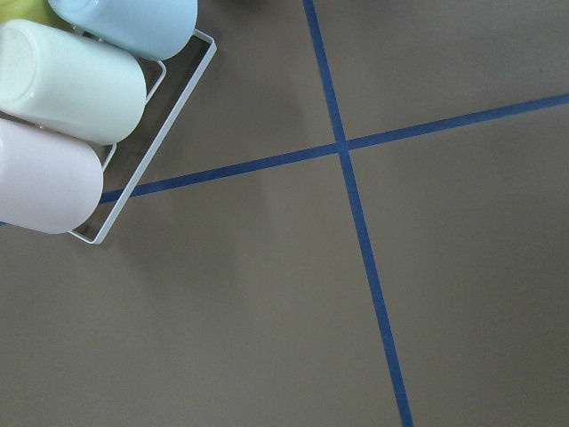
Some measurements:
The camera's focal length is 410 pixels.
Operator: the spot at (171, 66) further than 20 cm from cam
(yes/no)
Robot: yes
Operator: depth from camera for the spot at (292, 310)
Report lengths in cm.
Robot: 38 cm
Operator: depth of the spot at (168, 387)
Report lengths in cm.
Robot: 37 cm
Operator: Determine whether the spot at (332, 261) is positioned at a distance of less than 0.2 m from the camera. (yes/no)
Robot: no
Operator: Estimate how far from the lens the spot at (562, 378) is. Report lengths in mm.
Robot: 365 mm
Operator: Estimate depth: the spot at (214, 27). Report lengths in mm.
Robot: 412 mm
